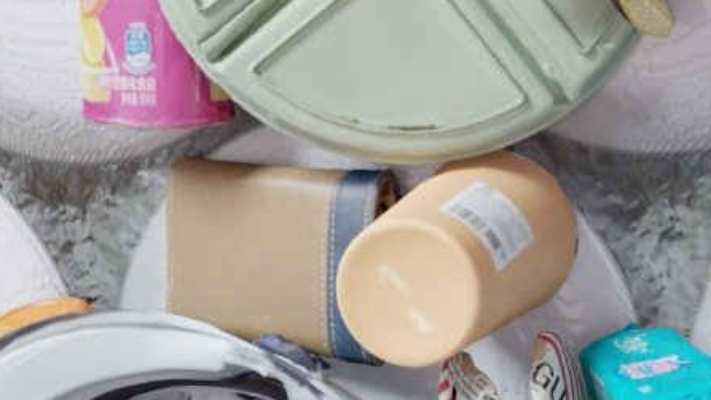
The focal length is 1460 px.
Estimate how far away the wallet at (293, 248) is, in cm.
68.0
